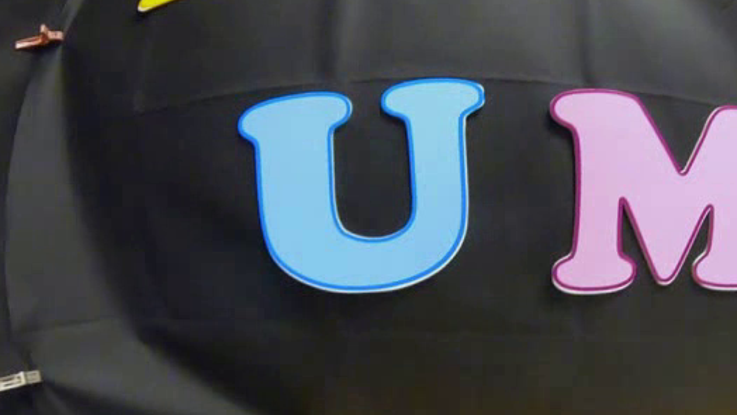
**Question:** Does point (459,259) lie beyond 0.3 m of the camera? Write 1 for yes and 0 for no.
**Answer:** 1

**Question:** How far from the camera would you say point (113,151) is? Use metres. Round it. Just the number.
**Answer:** 0.69

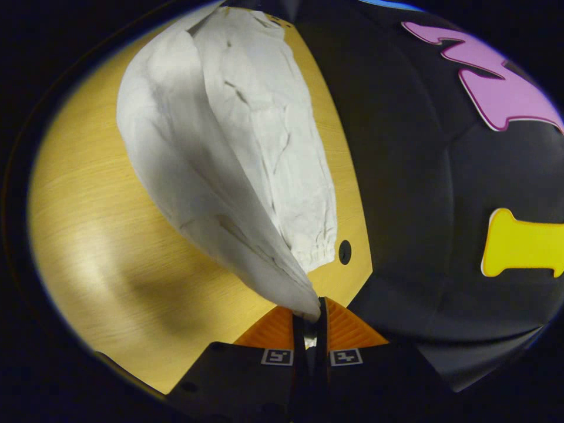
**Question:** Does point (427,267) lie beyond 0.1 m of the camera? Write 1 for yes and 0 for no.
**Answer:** 1

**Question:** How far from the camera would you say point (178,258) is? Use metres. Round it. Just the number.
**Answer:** 0.15

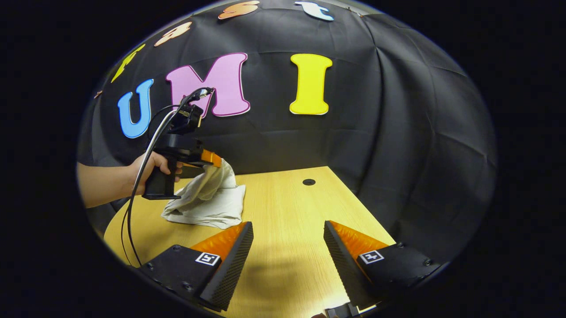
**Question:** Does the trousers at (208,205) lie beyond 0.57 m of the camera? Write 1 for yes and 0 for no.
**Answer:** 0

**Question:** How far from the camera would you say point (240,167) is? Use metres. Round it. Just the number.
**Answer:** 0.65

